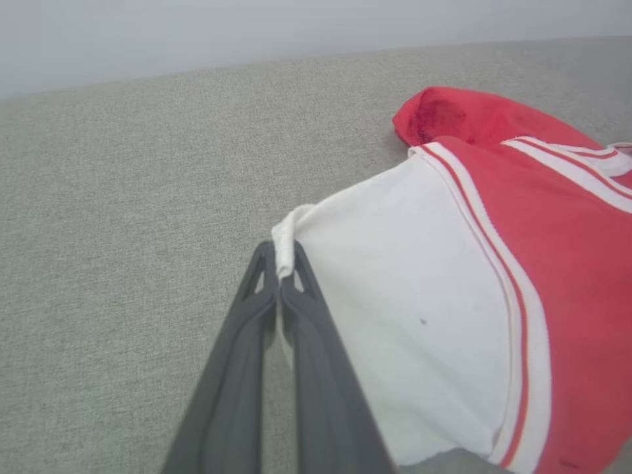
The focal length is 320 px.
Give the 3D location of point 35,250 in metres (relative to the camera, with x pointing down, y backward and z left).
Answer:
(0.009, -0.197, 0.188)

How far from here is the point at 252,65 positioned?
33.5 centimetres

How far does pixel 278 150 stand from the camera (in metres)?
0.255

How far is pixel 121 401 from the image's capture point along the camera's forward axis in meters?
0.158

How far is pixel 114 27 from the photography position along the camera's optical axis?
396mm

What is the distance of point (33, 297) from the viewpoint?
18.1 centimetres

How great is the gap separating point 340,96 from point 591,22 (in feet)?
2.020

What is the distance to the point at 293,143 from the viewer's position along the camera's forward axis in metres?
0.259

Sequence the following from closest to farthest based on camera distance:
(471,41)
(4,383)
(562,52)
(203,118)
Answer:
1. (4,383)
2. (203,118)
3. (562,52)
4. (471,41)

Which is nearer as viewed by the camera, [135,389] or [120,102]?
[135,389]

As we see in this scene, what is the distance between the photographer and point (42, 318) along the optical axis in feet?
0.574

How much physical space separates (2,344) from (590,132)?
0.469 meters

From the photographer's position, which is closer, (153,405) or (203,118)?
(153,405)

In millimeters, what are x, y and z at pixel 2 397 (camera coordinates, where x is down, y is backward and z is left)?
(86, -154, 167)

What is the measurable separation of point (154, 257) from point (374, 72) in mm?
278

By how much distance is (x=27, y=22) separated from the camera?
1.185 ft

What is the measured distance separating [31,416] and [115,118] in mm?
239
